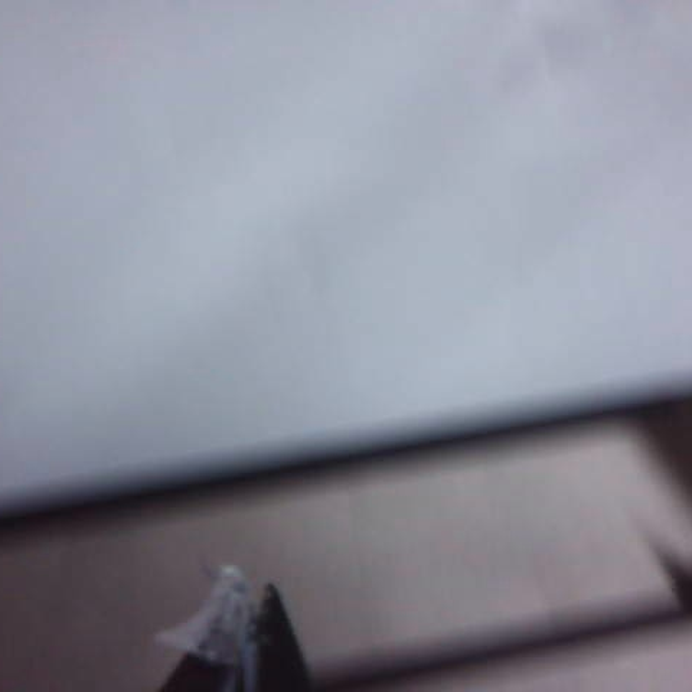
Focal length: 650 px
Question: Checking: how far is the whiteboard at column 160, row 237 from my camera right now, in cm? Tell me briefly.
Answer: Around 42.0cm.

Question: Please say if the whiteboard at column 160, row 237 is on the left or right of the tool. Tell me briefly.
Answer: Left, as far as I can tell.

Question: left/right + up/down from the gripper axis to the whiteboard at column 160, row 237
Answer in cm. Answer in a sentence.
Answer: Shift 9.3cm left and 6.2cm down.

